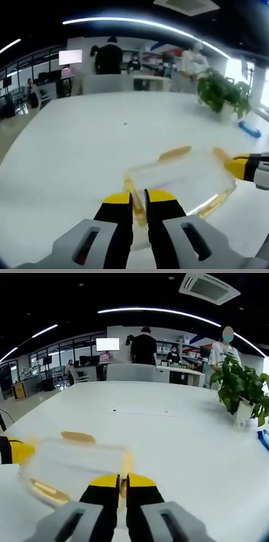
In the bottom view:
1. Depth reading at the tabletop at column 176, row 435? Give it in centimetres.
32.9 centimeters
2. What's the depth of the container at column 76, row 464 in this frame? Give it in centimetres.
20.2 centimeters
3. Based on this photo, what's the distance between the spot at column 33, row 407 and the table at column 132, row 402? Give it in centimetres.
328.1 centimeters
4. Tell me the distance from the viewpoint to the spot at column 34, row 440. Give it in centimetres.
26.5 centimeters
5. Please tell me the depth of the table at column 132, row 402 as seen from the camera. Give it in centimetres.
55.8 centimeters
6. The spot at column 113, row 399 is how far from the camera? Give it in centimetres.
59.9 centimeters
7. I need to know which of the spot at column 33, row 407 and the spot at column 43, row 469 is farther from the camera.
the spot at column 33, row 407
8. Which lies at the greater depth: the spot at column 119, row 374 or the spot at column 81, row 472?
the spot at column 119, row 374
